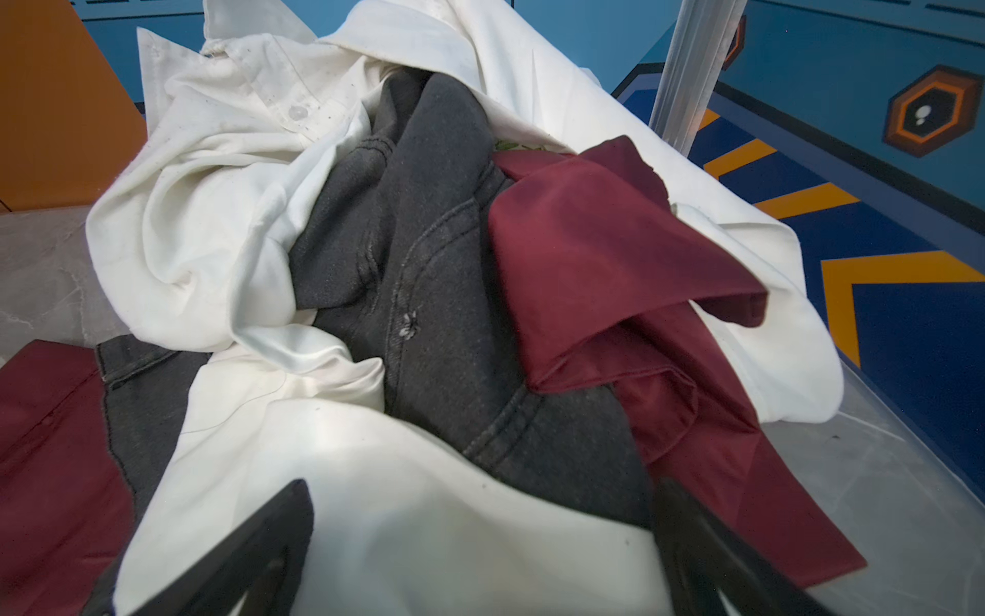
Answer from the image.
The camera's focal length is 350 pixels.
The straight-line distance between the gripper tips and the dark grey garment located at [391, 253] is 86 mm.
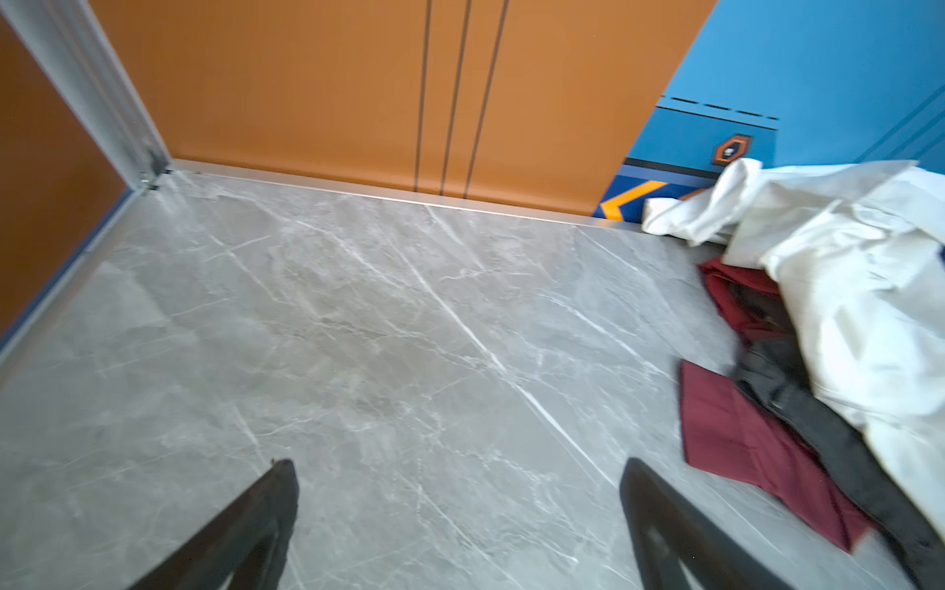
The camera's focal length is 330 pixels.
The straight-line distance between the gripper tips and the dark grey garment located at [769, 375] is 421 mm.
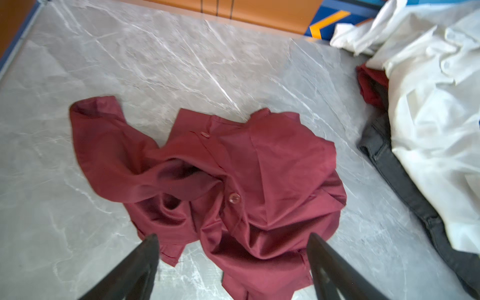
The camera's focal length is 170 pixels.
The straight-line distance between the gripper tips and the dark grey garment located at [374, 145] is 379 mm.
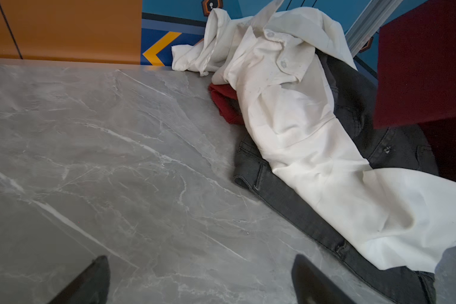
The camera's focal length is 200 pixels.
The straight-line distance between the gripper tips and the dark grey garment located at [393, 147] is 355 mm.
